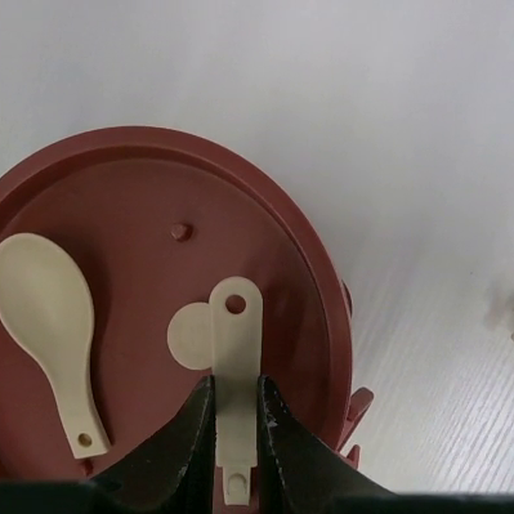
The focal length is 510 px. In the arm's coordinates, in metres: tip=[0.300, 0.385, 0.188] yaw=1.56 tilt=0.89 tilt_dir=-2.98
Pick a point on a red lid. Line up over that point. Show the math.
Red lid: pixel (159, 211)
Spot straight below the gripper: (235, 381)
Error right in the image ≈ -0.028 m
Error up in the image ≈ 0.053 m
Image right, in the arm's axes = (cos(yaw), sin(yaw)) = (cos(1.56), sin(1.56)) = (0.011, 1.000)
Image up, in the arm's axes = (-sin(yaw), cos(yaw)) = (-1.000, 0.011)
Move = error right × image right + error up × image up = -0.028 × (0.011, 1.000) + 0.053 × (-1.000, 0.011) = (-0.053, -0.027) m
Goal = tip + move = (0.300, 0.385) + (-0.053, -0.027) = (0.247, 0.358) m
Distance to move = √((-0.053)² + (-0.027)²) = 0.059 m
Lined up to begin with (within 0.02 m)? 0.059 ≥ 0.02, so no
